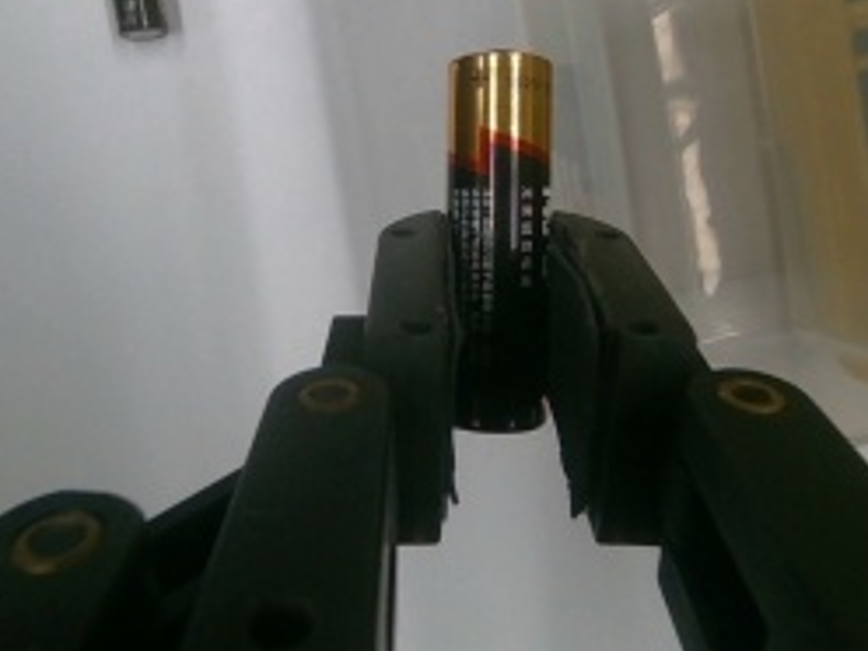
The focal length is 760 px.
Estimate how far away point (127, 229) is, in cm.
23.0
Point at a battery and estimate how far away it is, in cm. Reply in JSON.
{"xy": [495, 232], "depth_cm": 10.2}
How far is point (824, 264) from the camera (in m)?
0.230
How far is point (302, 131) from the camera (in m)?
0.233
